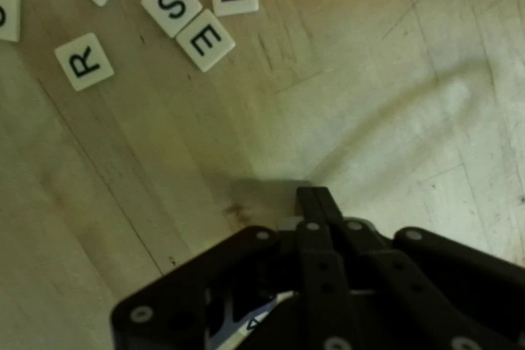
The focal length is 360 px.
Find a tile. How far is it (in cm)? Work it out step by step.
Pixel: (80, 55)
Endpoints: (64, 71), (104, 51)
Apparent span = √((104 − 64)² + (71 − 51)²) = 45 px
Physical span ≈ 1.9 cm
Distance from the camera = focal length × physical span ÷ apparent span = 360 × 1.9 ÷ 45 = 15.2 cm
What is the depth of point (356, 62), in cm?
16.0
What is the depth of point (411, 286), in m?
0.089
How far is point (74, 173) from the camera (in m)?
0.168
